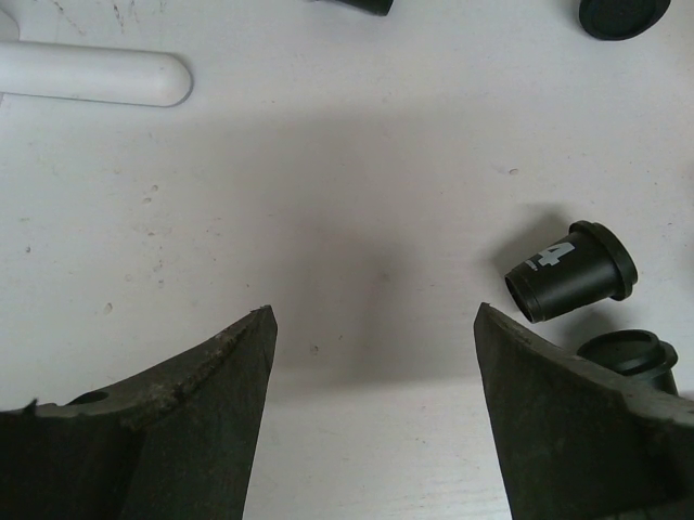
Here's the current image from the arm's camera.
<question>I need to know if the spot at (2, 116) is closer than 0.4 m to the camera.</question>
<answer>Yep</answer>
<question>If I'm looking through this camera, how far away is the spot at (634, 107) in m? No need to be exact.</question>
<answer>Approx. 0.20 m</answer>
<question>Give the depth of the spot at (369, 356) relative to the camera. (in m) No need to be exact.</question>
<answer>Approx. 0.19 m</answer>
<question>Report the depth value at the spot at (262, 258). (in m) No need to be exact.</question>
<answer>Approx. 0.20 m</answer>
